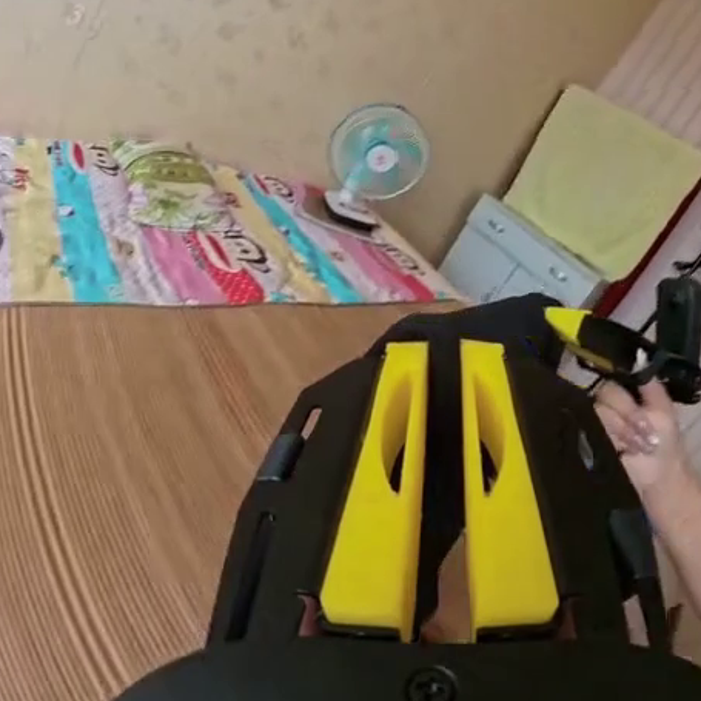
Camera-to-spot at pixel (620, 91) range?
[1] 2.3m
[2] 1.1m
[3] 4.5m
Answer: 1
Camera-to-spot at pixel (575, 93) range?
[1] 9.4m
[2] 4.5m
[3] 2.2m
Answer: 3
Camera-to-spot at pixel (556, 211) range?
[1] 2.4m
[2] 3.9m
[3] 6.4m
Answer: 1
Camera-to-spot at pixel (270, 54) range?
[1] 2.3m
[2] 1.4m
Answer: 2
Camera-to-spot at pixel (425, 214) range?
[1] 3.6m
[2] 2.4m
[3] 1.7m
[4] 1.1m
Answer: 2
